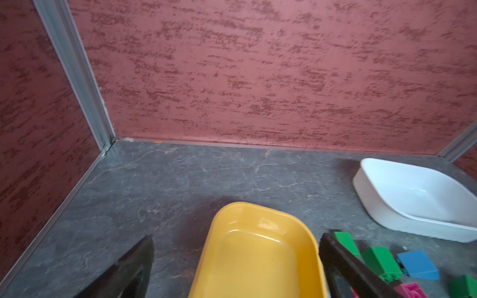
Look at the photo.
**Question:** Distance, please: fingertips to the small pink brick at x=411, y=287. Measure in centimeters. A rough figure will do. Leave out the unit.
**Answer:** 37

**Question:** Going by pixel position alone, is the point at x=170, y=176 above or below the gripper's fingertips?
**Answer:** Above.

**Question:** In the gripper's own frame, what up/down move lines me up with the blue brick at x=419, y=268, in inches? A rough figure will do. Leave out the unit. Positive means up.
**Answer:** -9

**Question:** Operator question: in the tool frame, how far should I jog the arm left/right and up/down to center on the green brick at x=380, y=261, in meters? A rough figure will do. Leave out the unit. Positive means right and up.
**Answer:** (+0.25, -0.20)

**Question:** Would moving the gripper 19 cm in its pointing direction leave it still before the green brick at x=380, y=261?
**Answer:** Nope.

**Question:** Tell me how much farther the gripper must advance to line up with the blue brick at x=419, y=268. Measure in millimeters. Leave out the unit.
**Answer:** 107

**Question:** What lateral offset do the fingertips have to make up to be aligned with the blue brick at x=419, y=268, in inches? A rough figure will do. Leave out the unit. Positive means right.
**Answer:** +13

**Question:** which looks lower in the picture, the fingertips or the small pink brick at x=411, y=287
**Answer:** The small pink brick at x=411, y=287.

